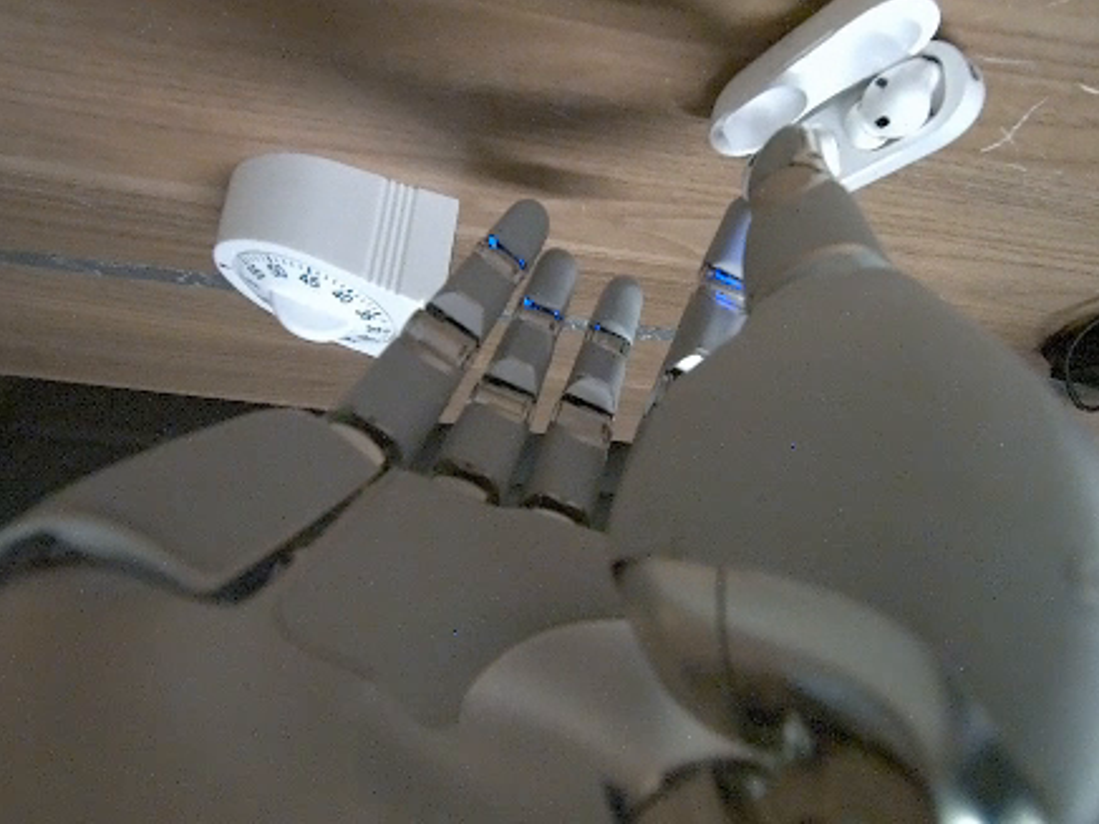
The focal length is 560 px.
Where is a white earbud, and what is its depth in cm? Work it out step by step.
Position in the image: (891, 114)
Endpoints: (880, 76), (909, 134)
Size in pixels = √((909 - 880)² + (134 - 76)²) = 65 px
Actual size ≈ 1.6 cm
Depth = focal length × actual size / size in pixels = 560 × 1.6 / 65 = 13.8 cm
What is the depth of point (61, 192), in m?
0.24
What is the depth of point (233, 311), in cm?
34.3
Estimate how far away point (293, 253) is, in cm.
19.8
